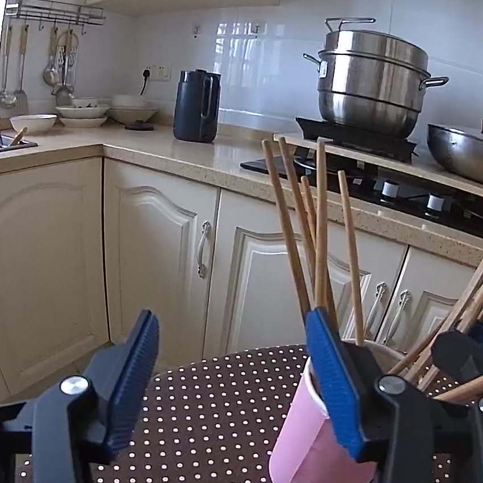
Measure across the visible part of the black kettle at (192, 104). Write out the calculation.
Actual size: about 13.2 cm
Opposite edges: (176, 103), (218, 107)
Apparent size = sqrt((218 - 176)^2 + (107 - 103)^2) = 42 px
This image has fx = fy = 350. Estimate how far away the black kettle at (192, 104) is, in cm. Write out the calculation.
Depth = focal length * actual size / apparent size = 350 * 13.2 / 42 = 110.0 cm
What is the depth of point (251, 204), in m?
0.704
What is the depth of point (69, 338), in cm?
99.4
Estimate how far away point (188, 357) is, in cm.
95.3
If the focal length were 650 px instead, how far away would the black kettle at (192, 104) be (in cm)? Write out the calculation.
Depth = focal length * actual size / apparent size = 650 * 13.2 / 42 = 204.3 cm
